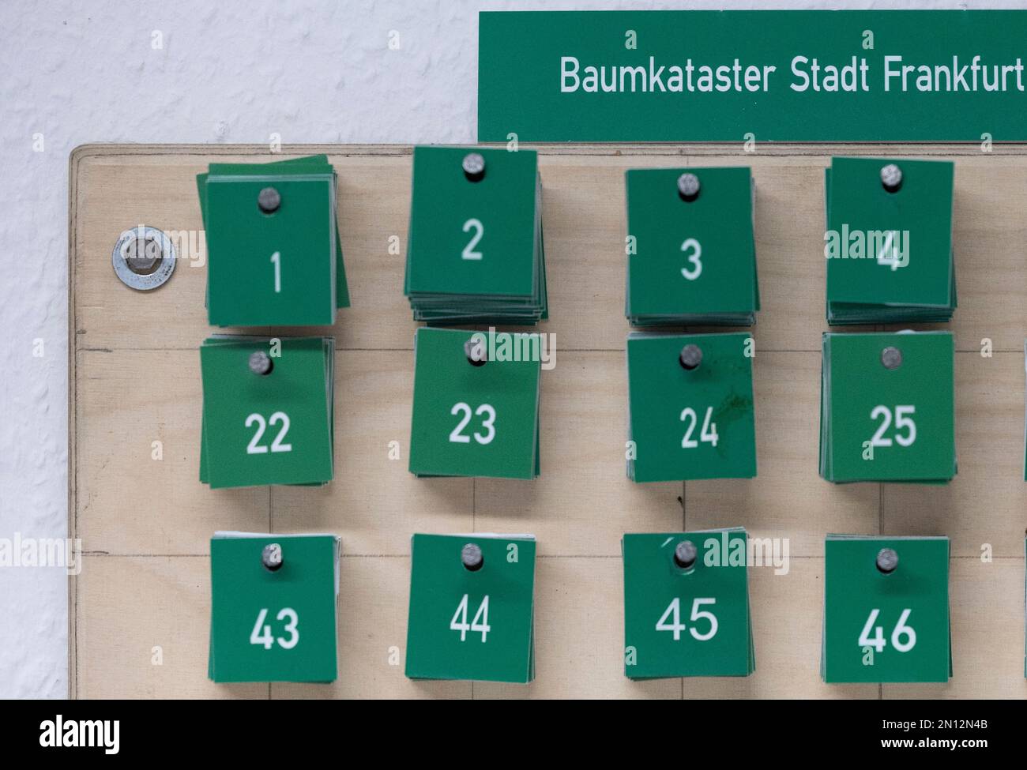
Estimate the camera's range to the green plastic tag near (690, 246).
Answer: 41.8 cm
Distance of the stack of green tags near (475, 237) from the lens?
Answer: 41.6 cm
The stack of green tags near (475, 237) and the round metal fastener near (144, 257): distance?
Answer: 11.4 cm
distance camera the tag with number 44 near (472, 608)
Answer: 42.6 cm
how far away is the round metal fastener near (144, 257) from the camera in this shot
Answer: 43.6 cm
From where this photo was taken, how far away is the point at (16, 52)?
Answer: 49.0 cm
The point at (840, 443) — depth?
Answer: 41.8 cm
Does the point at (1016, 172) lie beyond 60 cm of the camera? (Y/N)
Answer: N
